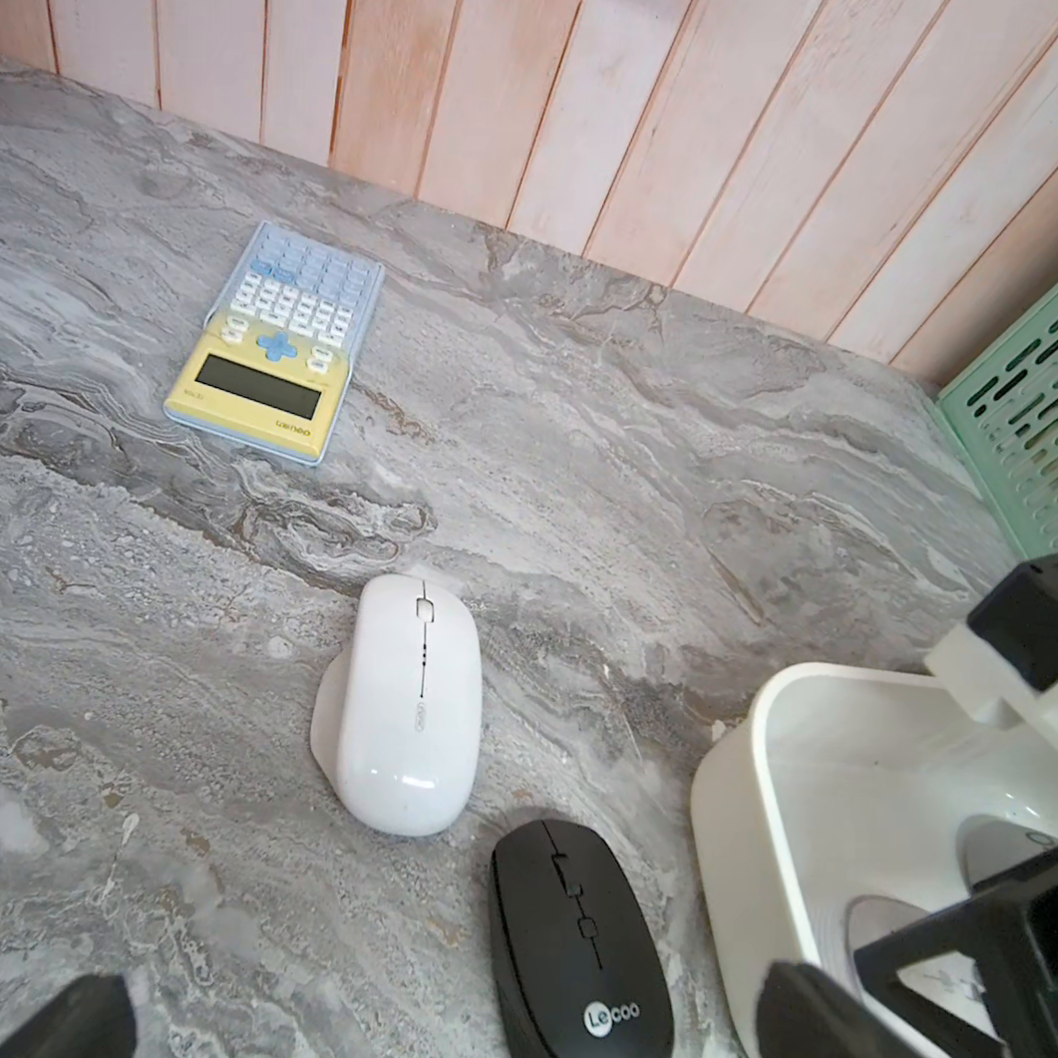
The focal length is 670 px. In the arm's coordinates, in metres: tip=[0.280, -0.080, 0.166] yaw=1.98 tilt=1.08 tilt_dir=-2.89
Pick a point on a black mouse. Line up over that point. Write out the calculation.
Black mouse: pixel (578, 973)
Going straight down, the gripper lands at: (317, 1050)
Gap right in the image ≈ 0.082 m
Gap up in the image ≈ 0.020 m
Image right, in the arm's axes = (cos(yaw), sin(yaw)) = (cos(1.98), sin(1.98)) = (-0.398, 0.917)
Image up, in the arm's axes = (-sin(yaw), cos(yaw)) = (-0.917, -0.398)
Move = gap right · image right + gap up · image up = 0.082 · (-0.398, 0.917) + 0.020 · (-0.917, -0.398) = (-0.051, 0.067) m
Target = tip + move = (0.280, -0.080) + (-0.051, 0.067) = (0.229, -0.013) m
Length of the move = √((-0.051)² + 0.067²) = 0.084 m
Lined up to begin with (within 0.02 m)? 0.084 ≥ 0.02, so no
